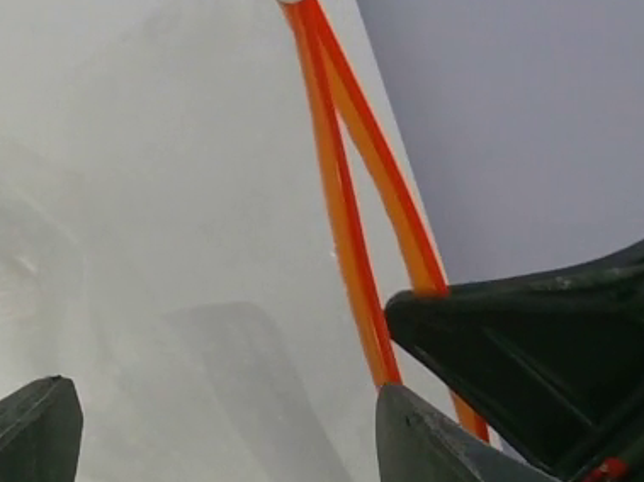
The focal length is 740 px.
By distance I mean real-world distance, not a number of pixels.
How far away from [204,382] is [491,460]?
439 millimetres

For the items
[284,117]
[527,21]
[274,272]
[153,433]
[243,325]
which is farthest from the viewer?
[527,21]

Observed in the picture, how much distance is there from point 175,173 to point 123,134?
0.165 ft

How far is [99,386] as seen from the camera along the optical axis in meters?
0.450

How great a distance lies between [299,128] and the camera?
69.0cm

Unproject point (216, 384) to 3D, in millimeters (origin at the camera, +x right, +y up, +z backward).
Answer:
(-78, -105, -527)

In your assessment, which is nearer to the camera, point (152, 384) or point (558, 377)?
point (558, 377)

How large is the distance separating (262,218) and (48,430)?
1.627 feet

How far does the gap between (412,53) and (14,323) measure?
21.87 inches

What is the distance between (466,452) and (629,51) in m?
0.695

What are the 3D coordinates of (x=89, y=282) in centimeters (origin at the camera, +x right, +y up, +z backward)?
(-15.1, -2.7, -46.6)

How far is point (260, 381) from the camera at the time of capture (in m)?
0.562

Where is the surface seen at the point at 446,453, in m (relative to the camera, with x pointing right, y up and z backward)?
(0.017, -0.029, -0.100)

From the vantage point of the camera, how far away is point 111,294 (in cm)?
47.7

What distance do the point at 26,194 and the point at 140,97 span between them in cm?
13.3

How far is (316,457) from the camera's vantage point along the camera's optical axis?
590 mm

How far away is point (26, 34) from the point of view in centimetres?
48.4

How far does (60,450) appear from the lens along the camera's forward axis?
0.129 meters

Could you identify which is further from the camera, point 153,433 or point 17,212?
point 153,433

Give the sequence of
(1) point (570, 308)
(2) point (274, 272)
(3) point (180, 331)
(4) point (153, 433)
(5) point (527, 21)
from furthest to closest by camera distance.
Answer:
(5) point (527, 21) → (2) point (274, 272) → (3) point (180, 331) → (4) point (153, 433) → (1) point (570, 308)

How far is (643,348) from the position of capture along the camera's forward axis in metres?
0.241

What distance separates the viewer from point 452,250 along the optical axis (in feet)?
2.769

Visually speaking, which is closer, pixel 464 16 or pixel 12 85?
pixel 12 85
